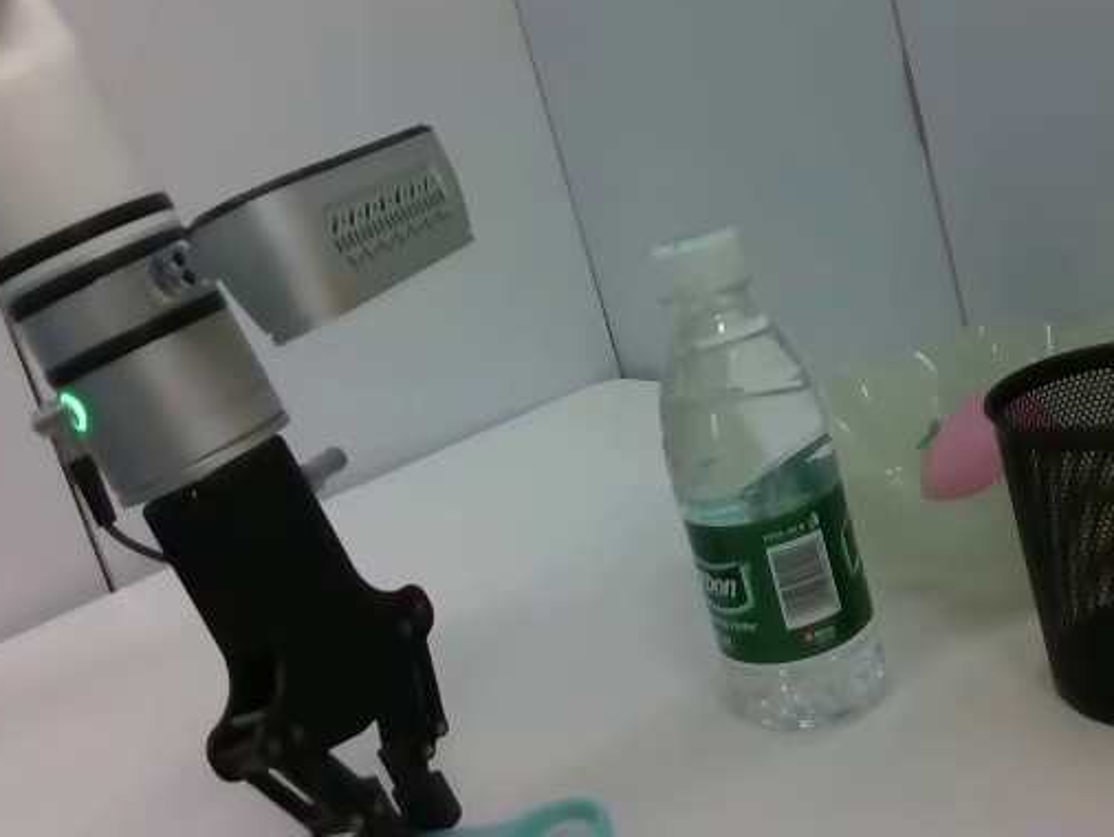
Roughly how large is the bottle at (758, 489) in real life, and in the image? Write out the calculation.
True size ≈ 17.9 cm
Endpoints: (691, 239), (823, 726)
Size in the image = √((823 − 691)² + (726 − 239)²) = 505 px
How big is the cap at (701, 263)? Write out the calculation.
True size ≈ 3.0 cm
Endpoints: (659, 274), (742, 254)
Size in the image = √((742 − 659)² + (274 − 254)²) = 85 px
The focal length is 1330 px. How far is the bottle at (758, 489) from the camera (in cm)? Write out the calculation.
Distance from the camera = focal length × true size / size in the image = 1330 × 17.9 / 505 = 47.1 cm
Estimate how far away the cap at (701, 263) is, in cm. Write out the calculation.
Distance from the camera = focal length × true size / size in the image = 1330 × 3.0 / 85 = 46.9 cm
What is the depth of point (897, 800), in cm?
42.4
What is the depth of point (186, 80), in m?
0.898
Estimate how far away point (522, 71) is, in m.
1.029
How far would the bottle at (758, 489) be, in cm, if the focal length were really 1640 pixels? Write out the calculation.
Distance from the camera = focal length × true size / size in the image = 1640 × 17.9 / 505 = 58.1 cm
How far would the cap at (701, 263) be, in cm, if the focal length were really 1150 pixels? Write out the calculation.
Distance from the camera = focal length × true size / size in the image = 1150 × 3.0 / 85 = 40.6 cm
